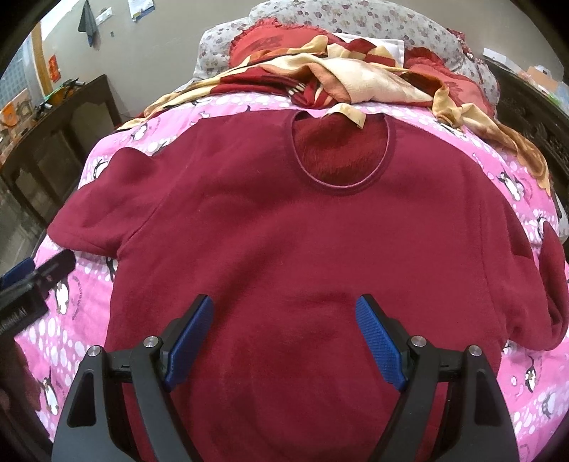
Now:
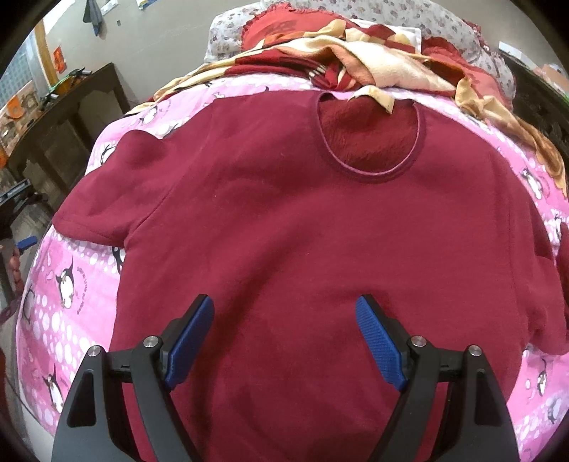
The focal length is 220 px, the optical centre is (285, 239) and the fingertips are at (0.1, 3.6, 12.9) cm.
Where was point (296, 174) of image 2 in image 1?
[271, 189]
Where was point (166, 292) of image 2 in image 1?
[155, 299]
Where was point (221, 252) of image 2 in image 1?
[204, 261]
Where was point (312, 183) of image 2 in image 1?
[286, 197]
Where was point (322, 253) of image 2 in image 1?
[296, 262]
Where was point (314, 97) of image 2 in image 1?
[289, 117]
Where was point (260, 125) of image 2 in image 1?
[239, 144]
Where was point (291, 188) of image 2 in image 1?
[267, 202]
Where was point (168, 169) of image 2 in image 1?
[157, 185]
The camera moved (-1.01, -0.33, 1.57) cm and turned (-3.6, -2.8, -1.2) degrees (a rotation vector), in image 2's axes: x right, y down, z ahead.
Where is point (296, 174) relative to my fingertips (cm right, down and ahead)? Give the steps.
Match in image 1: (271, 189)
Lens distortion: too large to triangulate
Estimated depth ≈ 16.8 cm
Right of the camera = (x − centre x) × depth ÷ focal length = (296 − 285) × 16.8 ÷ 220 = 0.8 cm
Down from the camera = (y − centre y) × depth ÷ focal length = (174 − 239) × 16.8 ÷ 220 = -5.0 cm
From the fingertips = (right, down, depth) − fingertips = (0.8, -5.0, 16.8) − (0.1, 3.6, 12.9) = (0.7, -8.6, 3.9) cm
Would the fingertips close on that exact spot? no
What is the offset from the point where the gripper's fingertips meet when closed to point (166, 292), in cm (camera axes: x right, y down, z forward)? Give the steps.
Match in image 1: (155, 299)
Lens distortion: too large to triangulate
Estimated depth ≈ 14.4 cm
Right of the camera ≈ -8.9 cm
Down from the camera ≈ 4.0 cm
From the fingertips = (right, down, depth) − fingertips = (-8.9, 4.0, 14.4) − (0.1, 3.6, 12.9) = (-9.0, 0.4, 1.5) cm
Would the fingertips close on that exact spot? no
